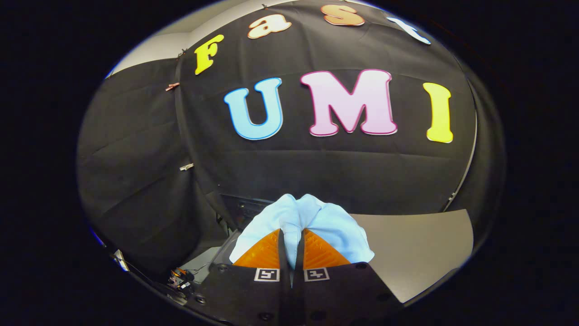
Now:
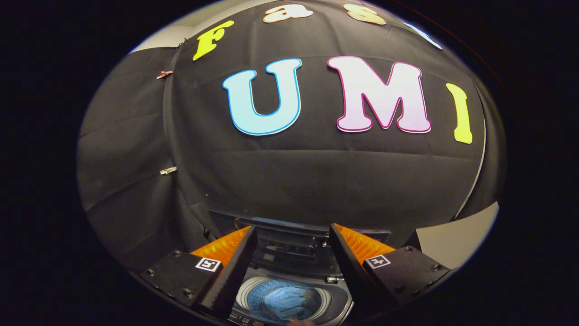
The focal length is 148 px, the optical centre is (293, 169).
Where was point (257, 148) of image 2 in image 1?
[254, 149]
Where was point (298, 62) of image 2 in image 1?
[278, 81]
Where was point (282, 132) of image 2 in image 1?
[271, 137]
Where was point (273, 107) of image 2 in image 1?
[263, 119]
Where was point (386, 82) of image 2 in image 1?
[351, 92]
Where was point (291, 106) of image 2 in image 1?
[276, 118]
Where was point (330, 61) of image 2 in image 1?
[303, 78]
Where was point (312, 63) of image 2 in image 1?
[290, 80]
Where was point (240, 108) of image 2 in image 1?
[240, 120]
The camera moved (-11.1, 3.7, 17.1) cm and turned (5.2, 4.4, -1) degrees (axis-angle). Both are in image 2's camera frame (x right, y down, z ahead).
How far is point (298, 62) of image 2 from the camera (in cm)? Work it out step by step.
Same point in image 1: (278, 81)
Lens distortion: too large to triangulate
Estimated depth ≈ 37.2 cm
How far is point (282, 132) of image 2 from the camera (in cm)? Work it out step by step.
Same point in image 1: (271, 137)
Lens distortion: small
With the camera's turn undone = (271, 137) rotated by (-5.2, -4.4, 1) degrees = (260, 150)
Parallax in x = 260 - 282 = -22 px
Pixels from centre = 260 - 293 = -33 px
Depth = (focal length × move right - pixels from centre × move ahead) / parallax = (148 × (-11.1) - (-33) × 17.1) / (-22) = (-1642.8 - (-564.3)) / (-22) = -1078.5 / (-22) = 49.0 cm
